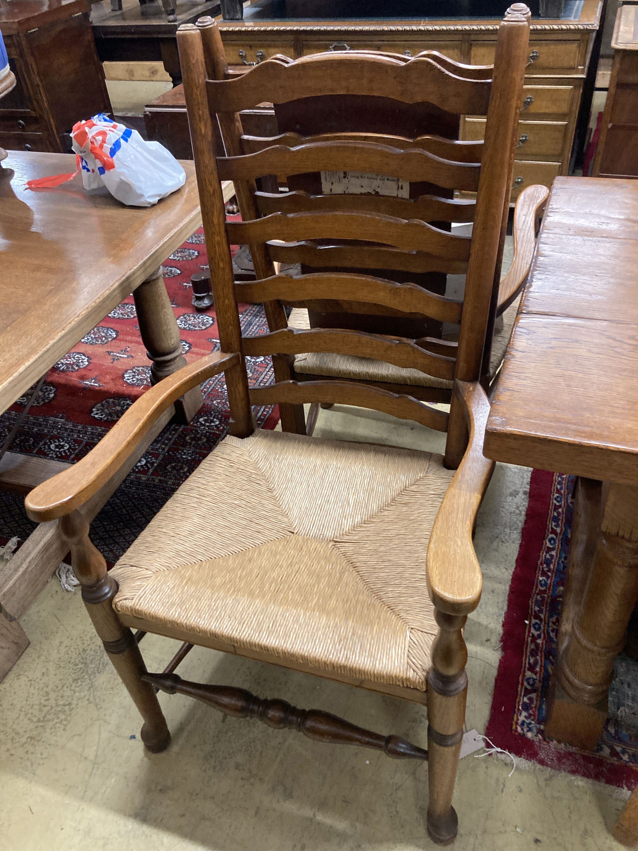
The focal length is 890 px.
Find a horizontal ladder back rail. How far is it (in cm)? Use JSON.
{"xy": [350, 82], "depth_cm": 127.8}
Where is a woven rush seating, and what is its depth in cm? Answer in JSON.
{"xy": [303, 576], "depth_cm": 135.6}
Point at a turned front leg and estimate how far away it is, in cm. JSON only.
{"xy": [114, 629], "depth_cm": 137.2}
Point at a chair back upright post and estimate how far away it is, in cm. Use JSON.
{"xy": [248, 213], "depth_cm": 156.9}
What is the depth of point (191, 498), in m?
1.492
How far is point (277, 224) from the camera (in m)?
1.431
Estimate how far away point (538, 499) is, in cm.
201.7
